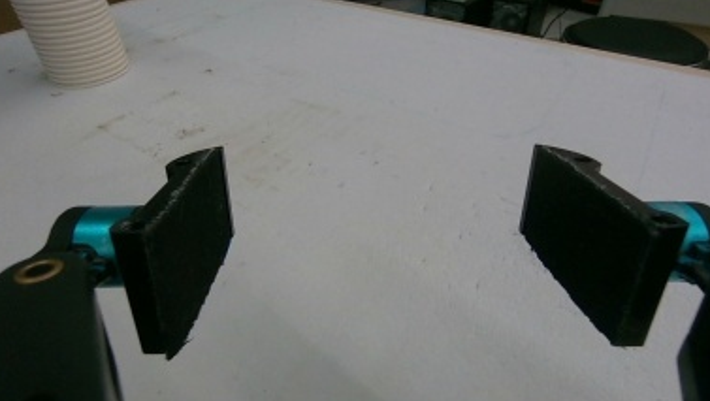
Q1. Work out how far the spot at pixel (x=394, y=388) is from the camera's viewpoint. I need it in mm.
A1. Approximately 164 mm.

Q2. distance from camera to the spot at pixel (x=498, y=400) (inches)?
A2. I'd say 6.3 in.

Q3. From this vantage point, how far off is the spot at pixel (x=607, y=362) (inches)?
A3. It's 6.8 in away.

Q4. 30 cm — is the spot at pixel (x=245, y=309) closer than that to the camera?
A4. yep

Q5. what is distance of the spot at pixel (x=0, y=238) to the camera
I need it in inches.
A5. Approximately 9.0 in.

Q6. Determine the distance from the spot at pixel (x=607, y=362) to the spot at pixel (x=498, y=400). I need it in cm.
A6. Approximately 5.1 cm.

